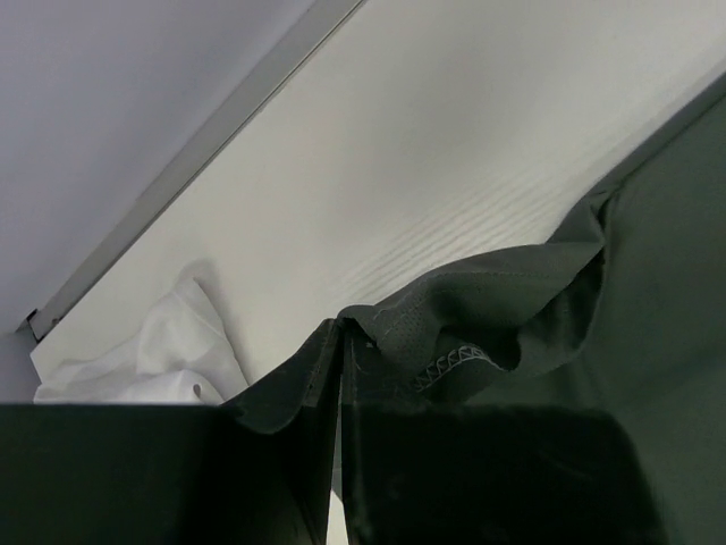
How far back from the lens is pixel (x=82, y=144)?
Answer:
About 25.4cm
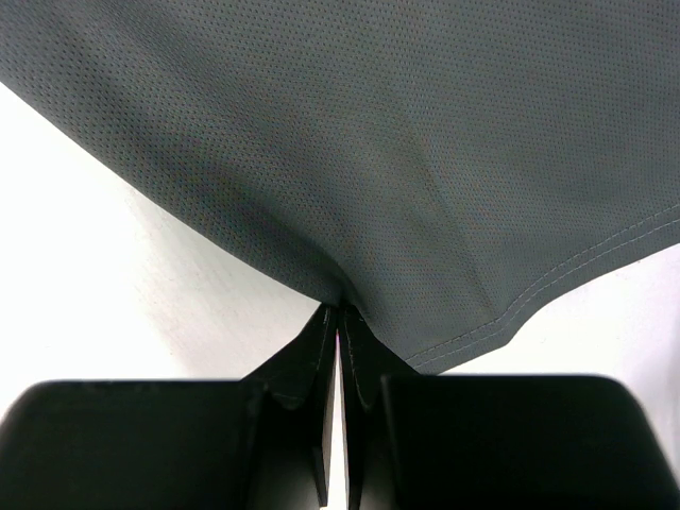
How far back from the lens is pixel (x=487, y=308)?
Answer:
About 16.8cm
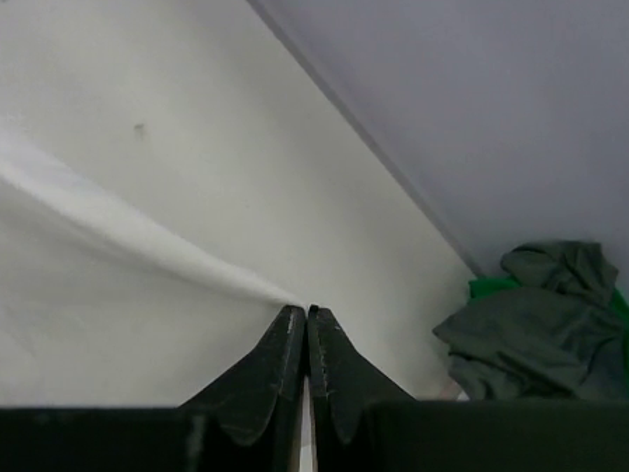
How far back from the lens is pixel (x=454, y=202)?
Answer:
About 75.7cm
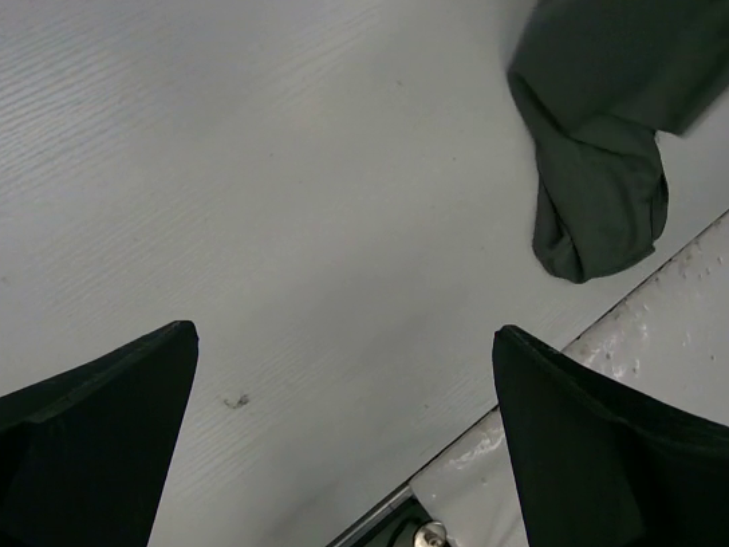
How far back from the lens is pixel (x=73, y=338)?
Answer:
About 32.3cm
